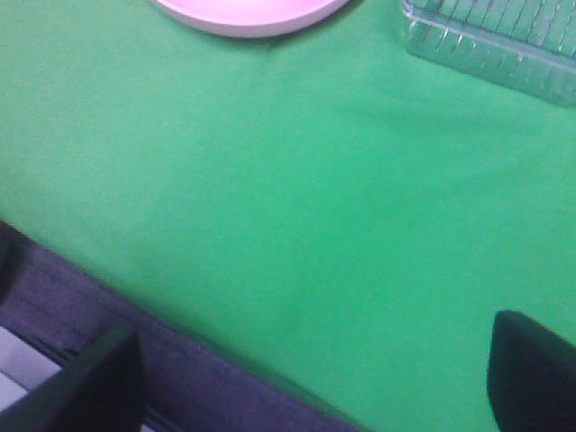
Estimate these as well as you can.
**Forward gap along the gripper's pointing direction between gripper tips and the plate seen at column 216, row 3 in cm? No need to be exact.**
33

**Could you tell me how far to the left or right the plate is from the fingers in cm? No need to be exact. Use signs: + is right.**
-6

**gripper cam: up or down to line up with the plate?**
up

